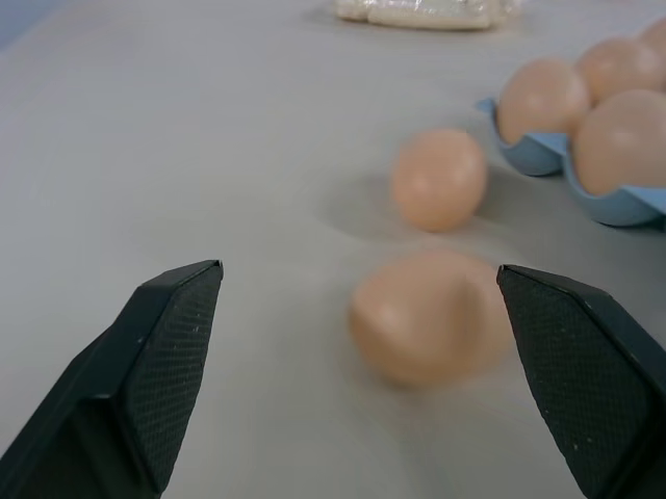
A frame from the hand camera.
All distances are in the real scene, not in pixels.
From pixel (486,303) to pixel (511,289) it is 2.5 cm.
Along the optical axis, pixel (486,303) is offset behind pixel (555,303) by 4.2 cm.
Between pixel (572,143) and pixel (555,303), the distance is 11.6 cm.
Between pixel (392,243) and pixel (553,372), the distance is 10.2 cm.
Of pixel (572,143) and pixel (165,392), the more remote from the camera is pixel (572,143).
Between pixel (511,289) and pixel (392,243), the one closer to the camera is pixel (511,289).
The z-distance from the camera to pixel (553,372) is 7.9 cm.
